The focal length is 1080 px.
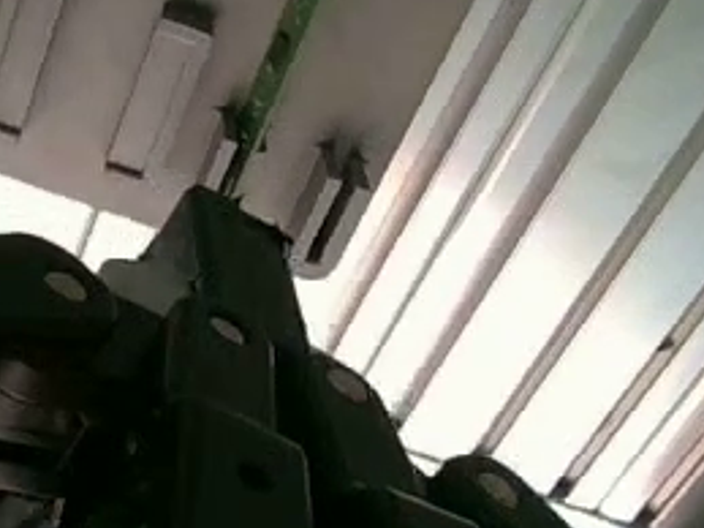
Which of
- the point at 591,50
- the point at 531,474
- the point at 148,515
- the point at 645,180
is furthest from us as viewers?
the point at 531,474

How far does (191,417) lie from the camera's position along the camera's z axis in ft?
0.323

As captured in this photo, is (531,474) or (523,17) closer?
(523,17)

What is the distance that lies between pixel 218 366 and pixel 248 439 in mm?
19

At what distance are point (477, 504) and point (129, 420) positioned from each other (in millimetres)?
40

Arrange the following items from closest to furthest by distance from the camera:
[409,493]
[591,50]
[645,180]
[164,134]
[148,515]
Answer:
[148,515] → [409,493] → [164,134] → [591,50] → [645,180]

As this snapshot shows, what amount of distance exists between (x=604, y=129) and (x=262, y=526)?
31.6 cm

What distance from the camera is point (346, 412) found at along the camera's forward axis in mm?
128

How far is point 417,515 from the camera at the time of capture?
0.347 ft

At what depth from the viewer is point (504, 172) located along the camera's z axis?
39.0cm

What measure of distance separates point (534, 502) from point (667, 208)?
0.290m

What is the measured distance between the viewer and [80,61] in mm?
343

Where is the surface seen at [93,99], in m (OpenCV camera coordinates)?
(-0.085, -0.054, 0.350)

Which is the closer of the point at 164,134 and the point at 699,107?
the point at 164,134

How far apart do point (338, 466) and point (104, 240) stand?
284 millimetres

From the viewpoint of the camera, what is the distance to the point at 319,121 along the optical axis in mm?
364

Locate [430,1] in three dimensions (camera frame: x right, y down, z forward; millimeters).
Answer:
(23, -82, 351)

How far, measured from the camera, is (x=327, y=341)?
419 mm

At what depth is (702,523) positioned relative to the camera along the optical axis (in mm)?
478

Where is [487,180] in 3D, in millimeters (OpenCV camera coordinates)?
(45, -28, 391)

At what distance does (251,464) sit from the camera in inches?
3.83

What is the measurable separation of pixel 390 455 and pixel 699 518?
387 mm

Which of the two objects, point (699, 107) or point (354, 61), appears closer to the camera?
point (354, 61)
